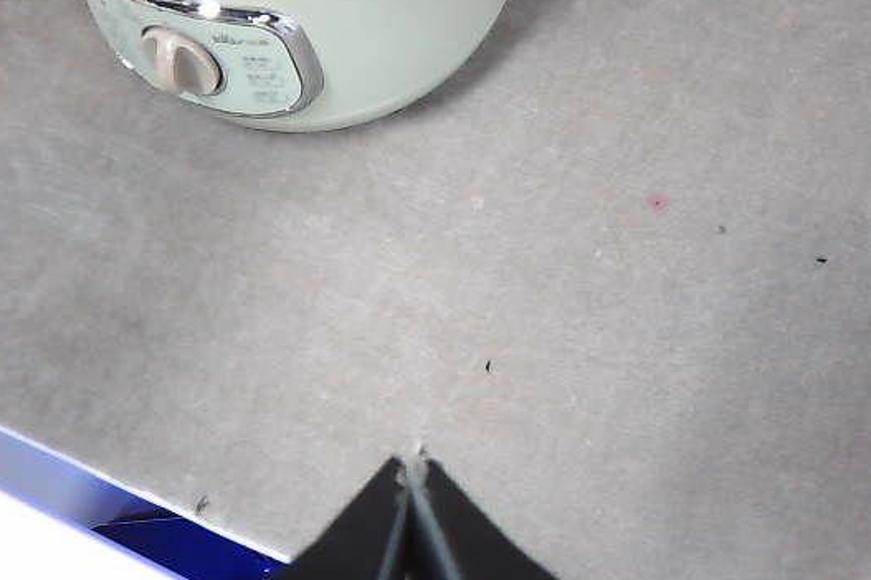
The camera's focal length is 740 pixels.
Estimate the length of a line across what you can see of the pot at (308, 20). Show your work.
Actual size ≈ 20.1 cm
Edge pixels: (103, 33), (488, 33)
Apparent size = 488 − 103 = 385 px
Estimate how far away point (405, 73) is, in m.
0.392
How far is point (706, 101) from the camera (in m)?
0.430
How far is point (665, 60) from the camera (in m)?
0.440
